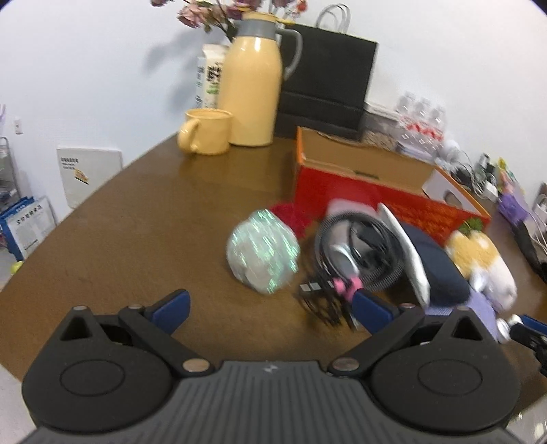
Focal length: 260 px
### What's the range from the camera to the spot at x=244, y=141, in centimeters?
53.4 cm.

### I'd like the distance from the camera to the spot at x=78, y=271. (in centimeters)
The spot at x=78, y=271 sits about 19.6 cm away.

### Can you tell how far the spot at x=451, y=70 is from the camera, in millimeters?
Maybe 560 mm.

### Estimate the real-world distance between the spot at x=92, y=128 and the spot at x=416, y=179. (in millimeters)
Approximately 1131 mm.

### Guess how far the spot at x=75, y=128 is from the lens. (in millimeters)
Somewhere near 788 mm.

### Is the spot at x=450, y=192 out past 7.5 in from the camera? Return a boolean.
true

